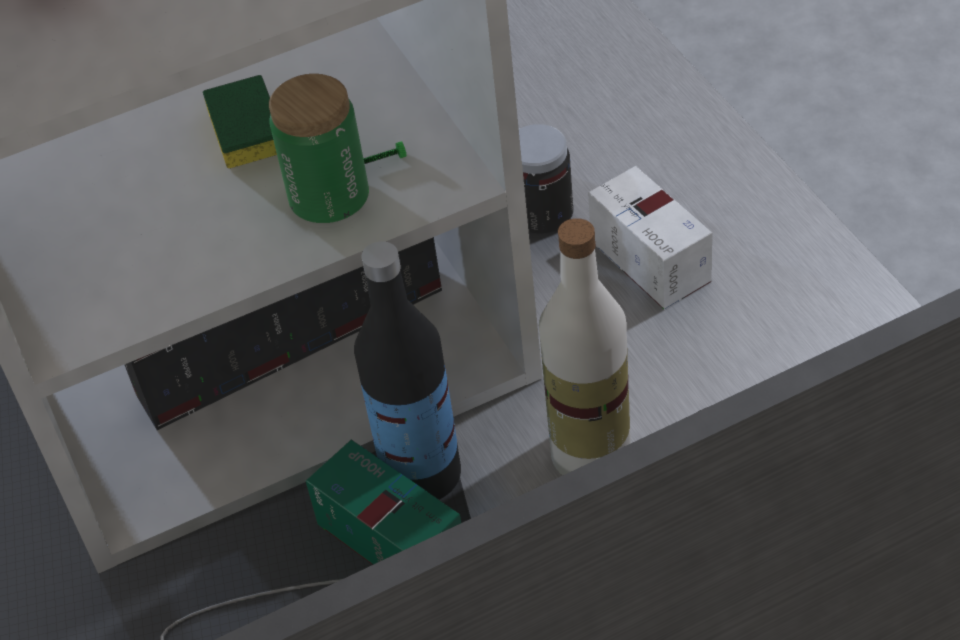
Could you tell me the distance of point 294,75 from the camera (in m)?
1.612

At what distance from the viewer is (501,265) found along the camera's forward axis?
159.3cm

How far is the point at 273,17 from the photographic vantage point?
1.274 metres

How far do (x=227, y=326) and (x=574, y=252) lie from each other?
1.287ft

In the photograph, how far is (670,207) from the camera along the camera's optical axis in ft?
5.661

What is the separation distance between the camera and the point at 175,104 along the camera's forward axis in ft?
5.248

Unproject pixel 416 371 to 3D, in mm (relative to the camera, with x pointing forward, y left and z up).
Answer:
(1462, 54, -44)

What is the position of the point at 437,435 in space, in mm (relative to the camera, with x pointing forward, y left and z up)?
(1536, 38, -104)

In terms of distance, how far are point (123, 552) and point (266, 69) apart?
0.471 metres

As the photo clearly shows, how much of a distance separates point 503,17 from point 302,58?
337 mm

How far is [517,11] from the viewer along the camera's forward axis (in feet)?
6.786

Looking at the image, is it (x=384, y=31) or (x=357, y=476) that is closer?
(x=357, y=476)

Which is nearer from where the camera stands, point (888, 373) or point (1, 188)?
point (888, 373)

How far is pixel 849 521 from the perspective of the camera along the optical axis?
1.232 m

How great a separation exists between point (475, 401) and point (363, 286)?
6.25 inches

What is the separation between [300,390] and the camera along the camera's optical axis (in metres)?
1.681

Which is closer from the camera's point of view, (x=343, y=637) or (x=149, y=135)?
(x=343, y=637)

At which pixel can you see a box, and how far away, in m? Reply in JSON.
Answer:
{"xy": [651, 237], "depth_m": 1.700}

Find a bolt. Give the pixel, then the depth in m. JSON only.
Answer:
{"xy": [386, 154], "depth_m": 1.517}
